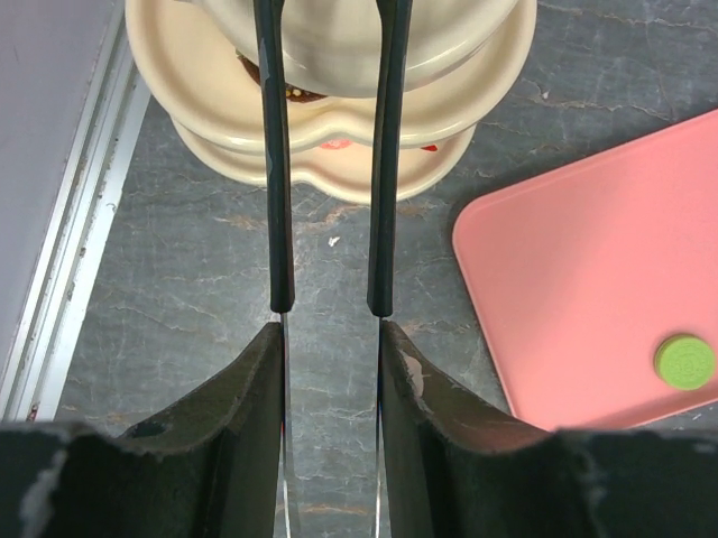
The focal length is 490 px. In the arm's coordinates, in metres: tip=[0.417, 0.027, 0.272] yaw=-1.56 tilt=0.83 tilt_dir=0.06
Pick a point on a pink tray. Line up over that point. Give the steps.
Pink tray: pixel (636, 249)
Spot straight below the gripper: (352, 276)
Offset right in the image ≈ 0.229 m
Offset up in the image ≈ 0.021 m
Image right, in the arm's axes = (cos(yaw), sin(yaw)) = (cos(-1.56), sin(-1.56)) = (0.011, -1.000)
Image up, in the arm's axes = (-sin(yaw), cos(yaw)) = (1.000, 0.011)
Move = offset right * image right + offset up * image up = 0.229 * (0.011, -1.000) + 0.021 * (1.000, 0.011) = (0.024, -0.229) m
New position = tip + move = (0.417, 0.027) + (0.024, -0.229) = (0.441, -0.202) m
Length of the move = sqrt(0.024^2 + (-0.229)^2) = 0.230 m
Lined up before the move (within 0.02 m)? 0.230 >= 0.02, so no
